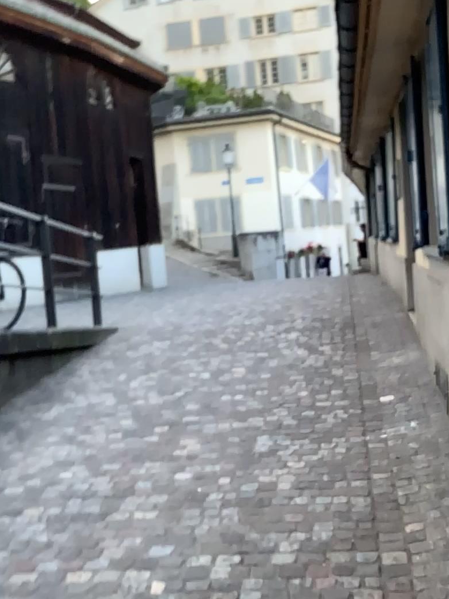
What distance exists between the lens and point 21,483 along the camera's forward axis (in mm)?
4684

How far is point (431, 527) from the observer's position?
12.1ft

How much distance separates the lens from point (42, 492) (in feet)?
14.8

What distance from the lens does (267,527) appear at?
12.7 feet

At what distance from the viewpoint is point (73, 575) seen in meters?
3.56

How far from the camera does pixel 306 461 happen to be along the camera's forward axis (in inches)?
186
